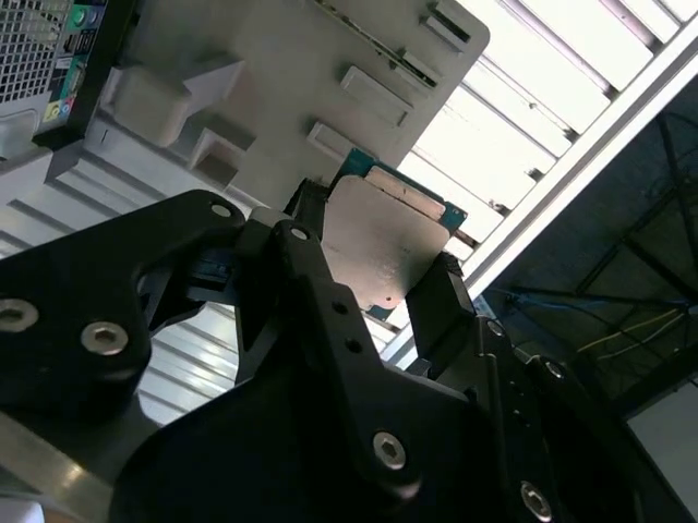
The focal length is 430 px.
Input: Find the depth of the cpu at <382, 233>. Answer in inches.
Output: It's about 6in away.
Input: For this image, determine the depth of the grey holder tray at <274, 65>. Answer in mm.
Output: The depth is 318mm.
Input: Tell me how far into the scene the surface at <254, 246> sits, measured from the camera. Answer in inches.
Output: Roughly 4in.
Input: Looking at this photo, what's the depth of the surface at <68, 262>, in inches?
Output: About 3in from the camera.
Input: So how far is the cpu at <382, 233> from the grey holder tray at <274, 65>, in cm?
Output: Looks like 23cm.
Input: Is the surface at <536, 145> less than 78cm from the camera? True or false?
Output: true
